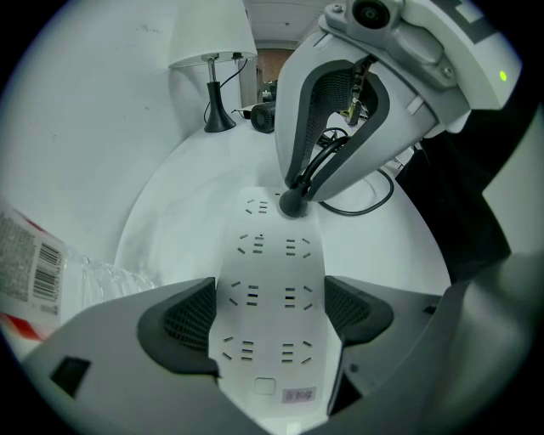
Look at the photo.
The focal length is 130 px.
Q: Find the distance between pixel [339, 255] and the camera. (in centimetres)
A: I'd say 13.9cm.
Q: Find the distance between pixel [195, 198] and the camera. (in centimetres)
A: I'd say 17.5cm.
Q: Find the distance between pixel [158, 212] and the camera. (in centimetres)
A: I'd say 15.9cm.
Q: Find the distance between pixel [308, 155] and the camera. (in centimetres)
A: I'd say 9.0cm.
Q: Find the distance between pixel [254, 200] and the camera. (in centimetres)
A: I'd say 13.1cm.
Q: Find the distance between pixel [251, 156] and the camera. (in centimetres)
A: I'd say 23.6cm.
